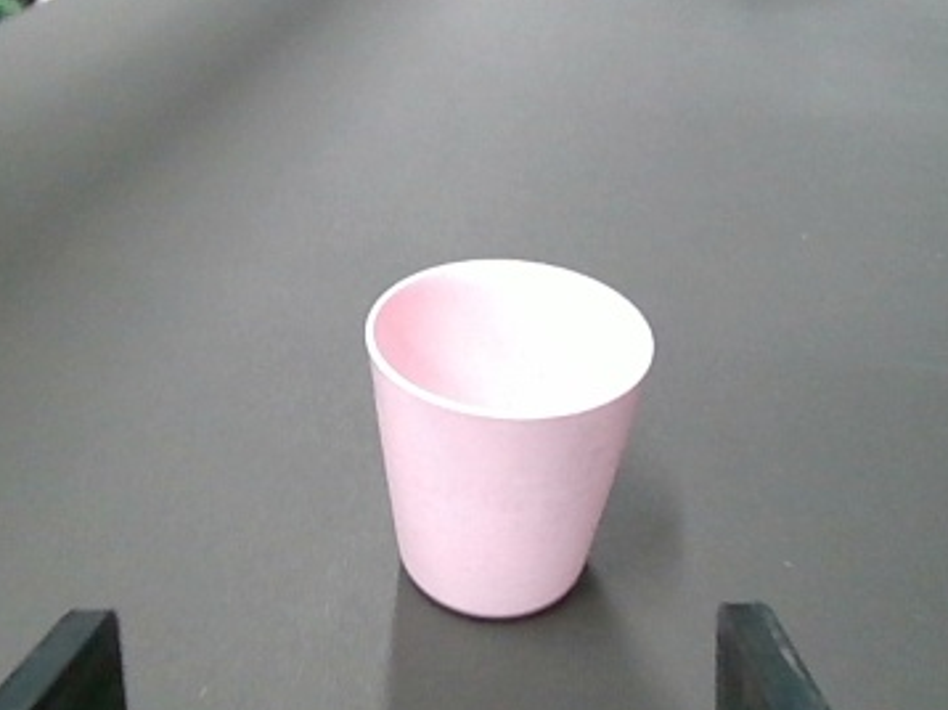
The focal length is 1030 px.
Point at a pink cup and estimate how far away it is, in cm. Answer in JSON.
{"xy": [509, 364], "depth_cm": 31.1}
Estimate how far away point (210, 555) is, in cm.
30.5
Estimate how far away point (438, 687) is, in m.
0.27
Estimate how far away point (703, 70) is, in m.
0.73
